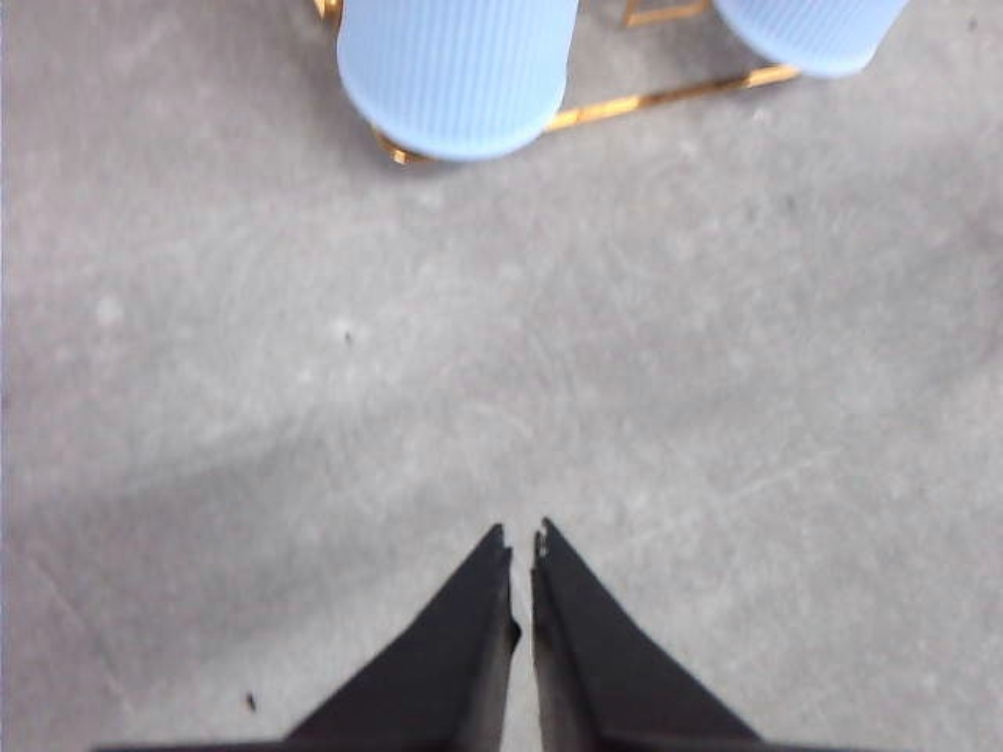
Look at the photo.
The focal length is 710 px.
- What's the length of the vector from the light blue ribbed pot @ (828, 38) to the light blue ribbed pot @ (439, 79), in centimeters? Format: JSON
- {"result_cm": 17.4}
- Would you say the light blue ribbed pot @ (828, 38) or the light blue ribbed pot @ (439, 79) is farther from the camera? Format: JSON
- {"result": "light blue ribbed pot @ (828, 38)"}
